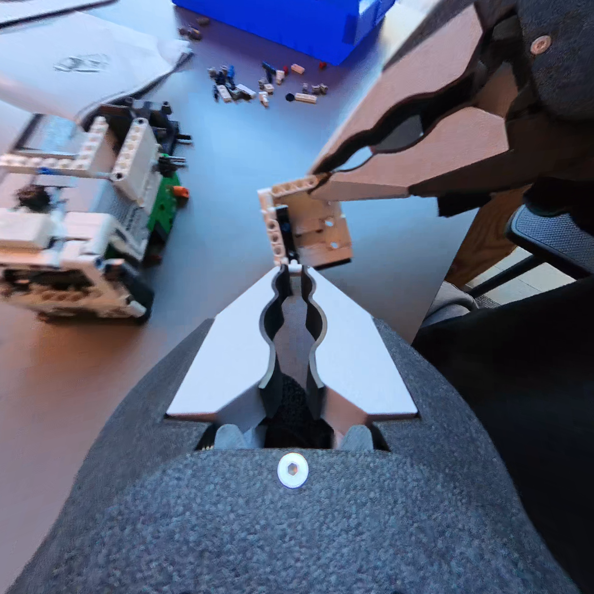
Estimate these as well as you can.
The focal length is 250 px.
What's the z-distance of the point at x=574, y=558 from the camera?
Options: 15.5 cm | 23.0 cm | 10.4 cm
10.4 cm
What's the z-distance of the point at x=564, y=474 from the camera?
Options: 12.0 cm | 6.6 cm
12.0 cm
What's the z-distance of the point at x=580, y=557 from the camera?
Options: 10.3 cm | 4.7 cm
10.3 cm
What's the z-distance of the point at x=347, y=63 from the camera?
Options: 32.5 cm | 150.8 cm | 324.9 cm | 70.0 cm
32.5 cm
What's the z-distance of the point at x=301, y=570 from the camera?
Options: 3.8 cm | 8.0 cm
3.8 cm
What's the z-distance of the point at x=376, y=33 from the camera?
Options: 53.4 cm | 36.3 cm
36.3 cm
